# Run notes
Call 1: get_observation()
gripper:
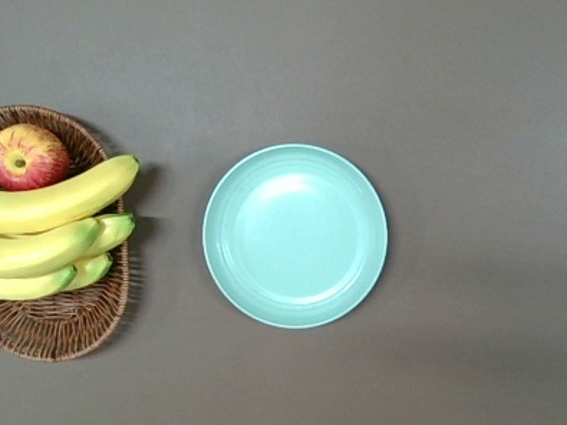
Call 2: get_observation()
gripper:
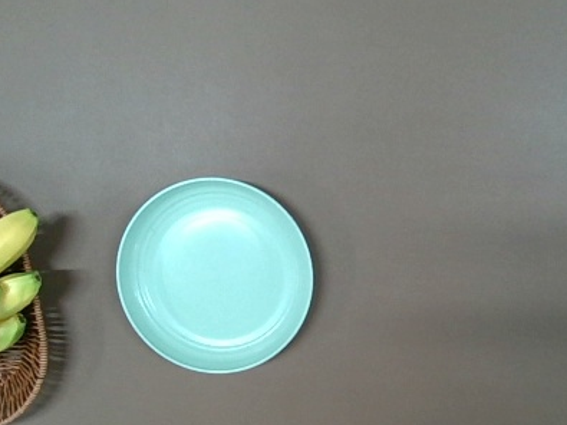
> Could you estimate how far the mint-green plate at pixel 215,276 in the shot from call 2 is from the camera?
Approximately 0.579m.
